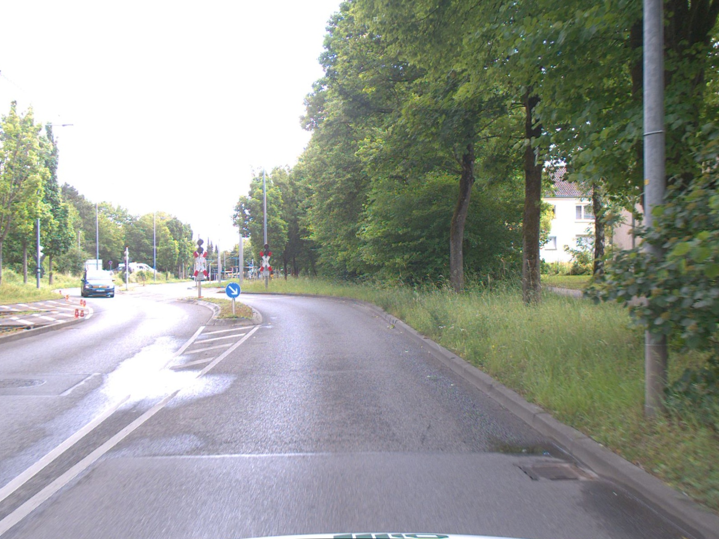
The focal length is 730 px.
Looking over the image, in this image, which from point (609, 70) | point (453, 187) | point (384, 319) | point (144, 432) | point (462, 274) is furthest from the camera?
point (453, 187)

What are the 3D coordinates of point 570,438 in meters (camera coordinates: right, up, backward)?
(1.80, -1.37, -6.19)

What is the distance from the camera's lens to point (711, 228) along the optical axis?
524cm

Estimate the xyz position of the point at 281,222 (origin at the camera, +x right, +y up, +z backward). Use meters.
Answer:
(-5.97, 3.43, -55.01)

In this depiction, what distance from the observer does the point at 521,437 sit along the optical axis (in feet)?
21.4

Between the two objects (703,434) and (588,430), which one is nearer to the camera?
(703,434)

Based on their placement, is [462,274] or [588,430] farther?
[462,274]

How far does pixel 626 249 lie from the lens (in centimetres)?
628

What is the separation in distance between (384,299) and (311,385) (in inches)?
487

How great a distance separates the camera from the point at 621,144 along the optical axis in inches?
375

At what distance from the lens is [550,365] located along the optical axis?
8527 mm

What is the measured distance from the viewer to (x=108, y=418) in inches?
291

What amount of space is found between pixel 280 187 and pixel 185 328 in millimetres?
46402

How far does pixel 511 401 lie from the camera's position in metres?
7.90

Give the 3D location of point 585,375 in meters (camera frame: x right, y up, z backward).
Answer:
(2.44, -1.09, -7.88)

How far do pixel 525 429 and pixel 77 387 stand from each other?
565cm

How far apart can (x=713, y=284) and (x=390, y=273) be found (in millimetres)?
20307

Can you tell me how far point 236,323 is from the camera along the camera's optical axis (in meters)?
19.1

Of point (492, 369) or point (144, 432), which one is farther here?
point (492, 369)

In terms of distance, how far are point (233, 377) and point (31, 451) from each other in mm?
4060

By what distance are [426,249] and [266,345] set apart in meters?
12.8

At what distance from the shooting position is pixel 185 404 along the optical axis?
8045 millimetres

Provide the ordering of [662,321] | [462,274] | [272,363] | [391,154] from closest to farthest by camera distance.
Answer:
[662,321] → [272,363] → [462,274] → [391,154]
